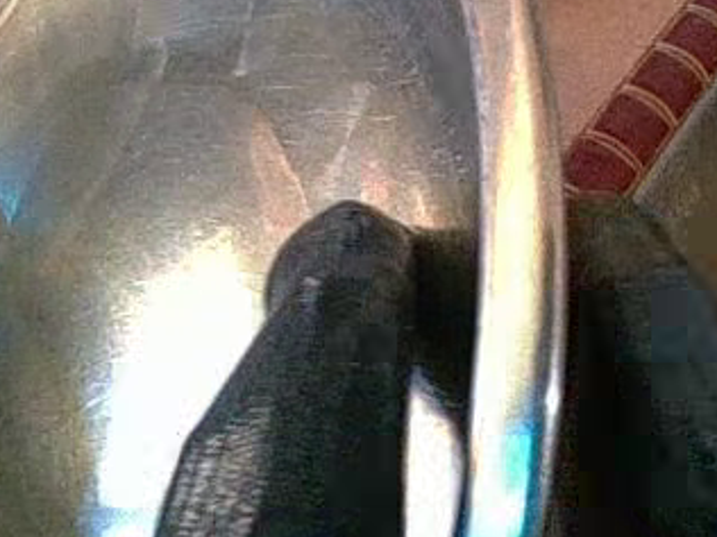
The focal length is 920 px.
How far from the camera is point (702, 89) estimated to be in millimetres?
237

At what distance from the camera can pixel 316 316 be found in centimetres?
7.1

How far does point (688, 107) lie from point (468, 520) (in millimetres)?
196

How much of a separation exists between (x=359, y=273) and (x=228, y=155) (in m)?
0.063

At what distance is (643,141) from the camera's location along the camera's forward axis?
0.225 meters

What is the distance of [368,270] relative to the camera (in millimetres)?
76

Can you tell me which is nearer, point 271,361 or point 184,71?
point 271,361

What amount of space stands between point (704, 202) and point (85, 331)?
17.0 centimetres

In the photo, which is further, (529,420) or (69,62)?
(69,62)

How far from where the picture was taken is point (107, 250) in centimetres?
14.8

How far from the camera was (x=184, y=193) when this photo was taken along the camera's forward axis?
138 millimetres

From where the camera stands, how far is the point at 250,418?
0.064m

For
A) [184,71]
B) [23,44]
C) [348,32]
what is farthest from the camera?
[23,44]

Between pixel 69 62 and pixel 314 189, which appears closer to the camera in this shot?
pixel 314 189

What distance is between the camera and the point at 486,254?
0.068m

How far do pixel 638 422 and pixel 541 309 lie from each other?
1.0cm

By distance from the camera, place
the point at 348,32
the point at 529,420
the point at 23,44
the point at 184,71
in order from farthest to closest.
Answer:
1. the point at 23,44
2. the point at 184,71
3. the point at 348,32
4. the point at 529,420

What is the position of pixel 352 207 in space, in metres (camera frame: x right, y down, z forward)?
(0.000, -0.006, 0.091)

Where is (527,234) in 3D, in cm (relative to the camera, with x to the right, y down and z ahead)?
(1.3, -0.3, 6.7)

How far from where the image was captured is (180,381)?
0.430 ft

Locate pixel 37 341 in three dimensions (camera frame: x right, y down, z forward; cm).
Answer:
(-5.3, 1.2, 15.6)

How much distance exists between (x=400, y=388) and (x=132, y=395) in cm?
7.9

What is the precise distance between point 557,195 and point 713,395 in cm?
1.8
